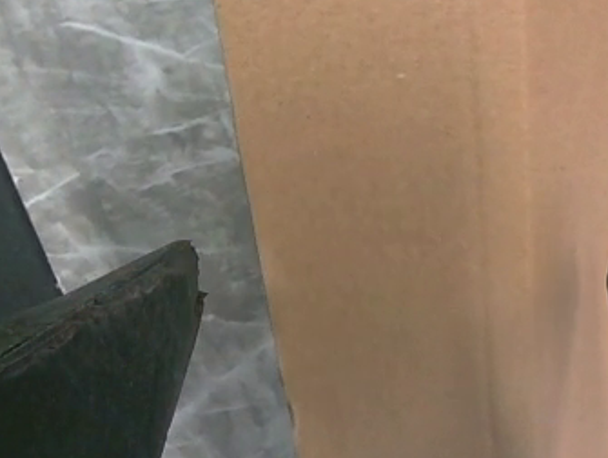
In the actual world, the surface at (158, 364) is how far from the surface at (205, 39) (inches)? 5.6 inches
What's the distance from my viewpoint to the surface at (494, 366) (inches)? 5.5 inches
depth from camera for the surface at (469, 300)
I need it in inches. 5.2 inches
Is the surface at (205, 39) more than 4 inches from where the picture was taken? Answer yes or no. Yes
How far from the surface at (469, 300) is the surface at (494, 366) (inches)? 0.6 inches
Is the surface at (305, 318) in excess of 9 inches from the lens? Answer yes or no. No
